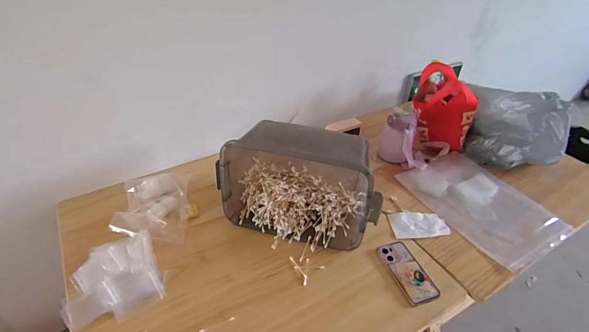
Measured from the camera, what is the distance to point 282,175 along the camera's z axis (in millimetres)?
969

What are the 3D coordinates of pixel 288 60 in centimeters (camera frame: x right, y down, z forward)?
(-2.2, -36.8, 120.5)

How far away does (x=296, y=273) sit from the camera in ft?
2.677

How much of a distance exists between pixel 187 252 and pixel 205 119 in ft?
1.403

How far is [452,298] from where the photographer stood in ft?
2.549

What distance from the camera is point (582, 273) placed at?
1.557 meters

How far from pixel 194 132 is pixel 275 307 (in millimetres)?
593

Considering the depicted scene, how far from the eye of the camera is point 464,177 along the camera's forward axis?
1.114 m

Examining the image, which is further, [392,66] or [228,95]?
[392,66]

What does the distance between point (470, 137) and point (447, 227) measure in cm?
52.0

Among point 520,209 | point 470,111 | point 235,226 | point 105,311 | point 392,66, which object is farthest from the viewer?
point 392,66

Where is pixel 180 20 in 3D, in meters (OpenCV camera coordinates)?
(-0.349, -0.445, 1.058)

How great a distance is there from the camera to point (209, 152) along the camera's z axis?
1100 millimetres

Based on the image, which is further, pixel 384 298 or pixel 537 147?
pixel 537 147

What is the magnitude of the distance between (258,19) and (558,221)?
3.577 ft

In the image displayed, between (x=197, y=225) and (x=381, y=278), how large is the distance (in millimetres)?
486

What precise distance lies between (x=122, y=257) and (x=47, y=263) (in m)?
0.403

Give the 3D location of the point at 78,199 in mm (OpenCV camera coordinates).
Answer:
(-612, 94, 974)

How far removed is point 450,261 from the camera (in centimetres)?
87.2

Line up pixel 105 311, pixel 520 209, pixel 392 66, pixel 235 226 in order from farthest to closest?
1. pixel 392 66
2. pixel 520 209
3. pixel 235 226
4. pixel 105 311

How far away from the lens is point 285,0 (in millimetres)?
1141

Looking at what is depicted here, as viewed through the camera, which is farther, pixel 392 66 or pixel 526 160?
pixel 392 66

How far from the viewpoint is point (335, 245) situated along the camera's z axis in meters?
0.880
